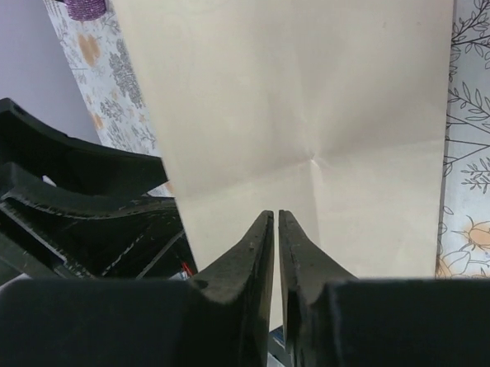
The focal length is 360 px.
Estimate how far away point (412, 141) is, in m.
0.18
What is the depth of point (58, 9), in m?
0.51
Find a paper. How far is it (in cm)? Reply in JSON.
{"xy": [319, 148], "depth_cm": 18.8}
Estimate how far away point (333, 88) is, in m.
0.17
